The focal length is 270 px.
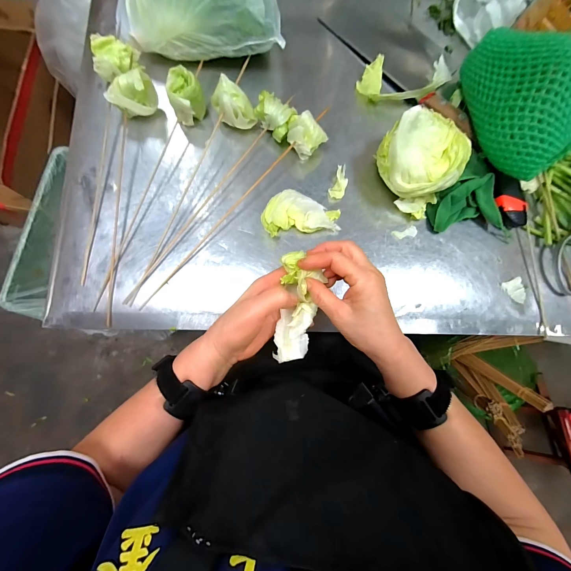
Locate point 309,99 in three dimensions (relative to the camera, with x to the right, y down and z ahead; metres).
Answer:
(0.039, -0.303, 0.444)

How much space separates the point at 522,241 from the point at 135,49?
653 mm

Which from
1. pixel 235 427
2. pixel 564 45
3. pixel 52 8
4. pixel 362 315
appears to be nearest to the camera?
pixel 235 427

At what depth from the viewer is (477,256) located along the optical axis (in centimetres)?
41.1

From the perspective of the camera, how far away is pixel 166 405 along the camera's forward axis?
0.265 meters

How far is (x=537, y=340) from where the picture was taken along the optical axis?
2.366 ft

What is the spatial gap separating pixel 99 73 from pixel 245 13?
0.747 ft

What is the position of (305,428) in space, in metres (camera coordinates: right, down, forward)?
(0.017, 0.120, 0.229)

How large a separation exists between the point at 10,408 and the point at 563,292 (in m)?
1.629

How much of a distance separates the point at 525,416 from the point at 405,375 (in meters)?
1.162

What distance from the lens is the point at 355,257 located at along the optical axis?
0.927ft

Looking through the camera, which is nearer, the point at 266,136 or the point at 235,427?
the point at 235,427

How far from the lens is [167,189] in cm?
40.6

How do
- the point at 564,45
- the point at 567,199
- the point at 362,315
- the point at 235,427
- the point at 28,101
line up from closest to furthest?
the point at 235,427 < the point at 362,315 < the point at 564,45 < the point at 567,199 < the point at 28,101

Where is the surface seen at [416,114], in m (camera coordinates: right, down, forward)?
(0.177, -0.232, 0.370)

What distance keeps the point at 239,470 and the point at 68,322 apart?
33.9 centimetres

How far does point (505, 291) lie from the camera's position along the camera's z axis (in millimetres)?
403

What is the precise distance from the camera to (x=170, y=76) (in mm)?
377

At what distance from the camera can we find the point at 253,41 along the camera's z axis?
39.8 centimetres

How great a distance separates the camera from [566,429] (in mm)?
735

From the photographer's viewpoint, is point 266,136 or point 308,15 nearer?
point 266,136

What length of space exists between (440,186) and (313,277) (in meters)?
0.228

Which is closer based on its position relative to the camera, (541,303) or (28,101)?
(541,303)
